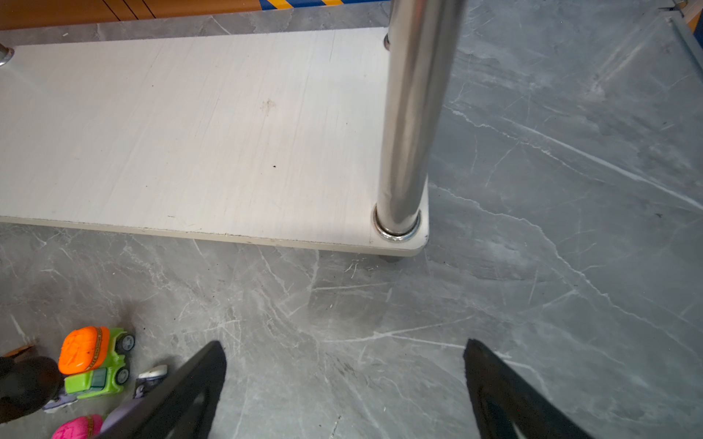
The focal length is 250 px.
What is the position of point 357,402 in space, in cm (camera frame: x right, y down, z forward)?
(1.1, 13.1, 18.1)

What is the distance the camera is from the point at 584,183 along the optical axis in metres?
0.221

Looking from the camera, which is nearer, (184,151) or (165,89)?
(184,151)

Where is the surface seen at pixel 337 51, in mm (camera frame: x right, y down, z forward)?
(-6, -137, 224)

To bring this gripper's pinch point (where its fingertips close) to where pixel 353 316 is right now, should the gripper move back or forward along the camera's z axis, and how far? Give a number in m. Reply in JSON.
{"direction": "forward", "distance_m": 0.108}

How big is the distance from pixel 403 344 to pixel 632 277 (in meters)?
0.183

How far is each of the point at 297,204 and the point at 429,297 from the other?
0.418 ft

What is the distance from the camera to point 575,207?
21.4 centimetres

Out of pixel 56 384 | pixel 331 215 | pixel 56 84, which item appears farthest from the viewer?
pixel 56 84

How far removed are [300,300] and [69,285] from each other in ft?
0.770

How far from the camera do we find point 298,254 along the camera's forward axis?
22.7 cm

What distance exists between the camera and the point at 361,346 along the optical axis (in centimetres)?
19.4

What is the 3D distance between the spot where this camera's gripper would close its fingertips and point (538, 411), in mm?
60

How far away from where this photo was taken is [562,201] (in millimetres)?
217

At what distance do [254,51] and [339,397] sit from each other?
0.293 m

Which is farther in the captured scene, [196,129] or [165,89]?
[165,89]

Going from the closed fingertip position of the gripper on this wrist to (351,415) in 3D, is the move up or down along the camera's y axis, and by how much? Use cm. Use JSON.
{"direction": "down", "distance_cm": 8.7}

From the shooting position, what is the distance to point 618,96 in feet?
0.821

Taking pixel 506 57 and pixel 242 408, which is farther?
pixel 506 57

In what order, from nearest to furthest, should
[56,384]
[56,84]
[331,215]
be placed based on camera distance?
[331,215] < [56,384] < [56,84]

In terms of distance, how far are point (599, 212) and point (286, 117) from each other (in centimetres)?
27.5

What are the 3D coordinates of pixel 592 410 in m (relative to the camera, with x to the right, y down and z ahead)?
(0.167, 0.123, 0.164)

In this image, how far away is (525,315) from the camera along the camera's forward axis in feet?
0.618

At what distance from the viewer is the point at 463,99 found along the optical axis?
0.887 ft

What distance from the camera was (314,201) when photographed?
6.75 inches

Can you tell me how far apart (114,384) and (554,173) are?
0.408 meters

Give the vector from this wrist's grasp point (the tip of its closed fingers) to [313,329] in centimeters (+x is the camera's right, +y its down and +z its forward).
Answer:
(-2.3, 3.9, 10.8)
